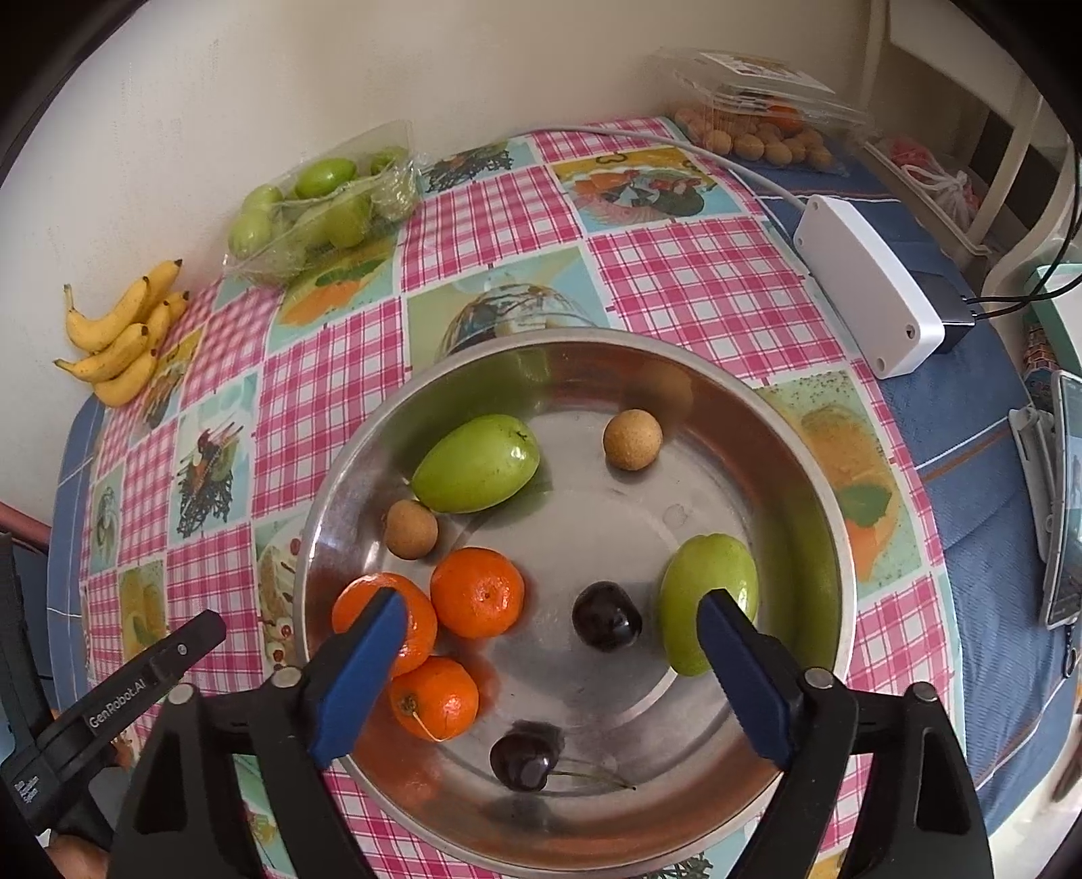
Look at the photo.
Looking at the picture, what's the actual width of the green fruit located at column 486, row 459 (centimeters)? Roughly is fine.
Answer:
Around 4 centimeters, I'd say.
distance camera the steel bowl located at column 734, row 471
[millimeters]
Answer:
169 millimeters or so.
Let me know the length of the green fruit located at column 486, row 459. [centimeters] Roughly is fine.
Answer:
I'd guess 6 centimeters.
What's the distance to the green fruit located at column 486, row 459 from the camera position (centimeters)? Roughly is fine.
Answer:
Around 16 centimeters.
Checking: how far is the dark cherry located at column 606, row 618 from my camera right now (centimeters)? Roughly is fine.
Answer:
I'd say 15 centimeters.
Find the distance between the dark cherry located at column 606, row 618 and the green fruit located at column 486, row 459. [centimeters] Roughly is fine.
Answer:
Looks like 8 centimeters.
